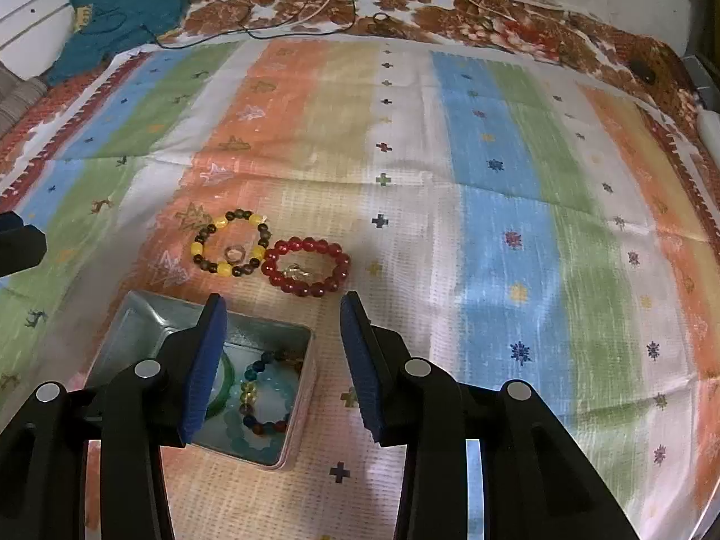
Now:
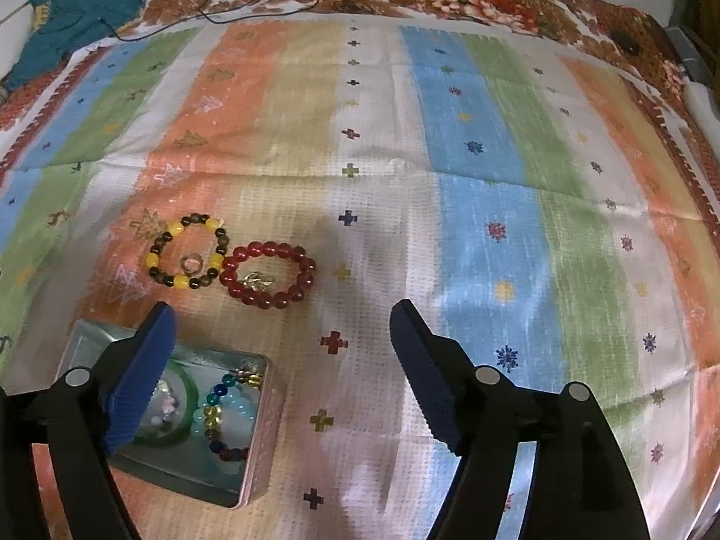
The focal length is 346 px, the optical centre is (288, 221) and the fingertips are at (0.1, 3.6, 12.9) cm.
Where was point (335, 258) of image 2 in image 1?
[368, 255]
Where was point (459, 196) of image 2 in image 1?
[480, 207]
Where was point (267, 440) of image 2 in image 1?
[301, 416]
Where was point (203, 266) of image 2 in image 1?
[245, 257]
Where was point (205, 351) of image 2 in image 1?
[245, 332]
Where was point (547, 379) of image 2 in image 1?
[556, 375]
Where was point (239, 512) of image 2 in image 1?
[266, 485]
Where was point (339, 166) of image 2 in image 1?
[373, 175]
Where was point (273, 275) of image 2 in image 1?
[310, 268]
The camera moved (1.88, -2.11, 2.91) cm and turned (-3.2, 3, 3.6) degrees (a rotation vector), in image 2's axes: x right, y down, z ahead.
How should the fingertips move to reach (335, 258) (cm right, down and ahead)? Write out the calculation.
Match in image 1: (368, 255)
Lens distortion: small
Corrected for the turn = (368, 255) rotated by (3.2, -3, -3.6) degrees = (350, 231)
Shift in y = 231 - 258 = -27 px
Pixels from centre = 231 - 221 = 10 px
Depth = (focal length * move down - pixels from centre * move ahead) / shift = (346 * (-2.11) - 10 * 2.91) / (-27) = (-730.06 - 29.1) / (-27) = -759.16 / (-27) = 28.1 cm
Right of the camera = (x - centre x) * depth / focal length = (335 - 288) * 28.1 / 346 = 3.8 cm
Down from the camera = (y - centre y) * depth / focal length = (258 - 221) * 28.1 / 346 = 3.0 cm
From the fingertips = (right, down, depth) - fingertips = (3.8, 3.0, 28.1) - (0.1, 3.6, 12.9) = (3.7, -0.6, 15.2) cm
If I closed now, would that point be between the fingertips? no
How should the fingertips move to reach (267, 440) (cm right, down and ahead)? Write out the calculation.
Match in image 1: (301, 416)
Lens distortion: too large to triangulate
Depth ~ 17.1 cm
Right of the camera ~ -1.2 cm
Down from the camera ~ 12.7 cm
From the fingertips = (right, down, depth) - fingertips = (-1.2, 12.7, 17.1) - (0.1, 3.6, 12.9) = (-1.3, 9.1, 4.2) cm
If I closed now, would that point be between the fingertips? no
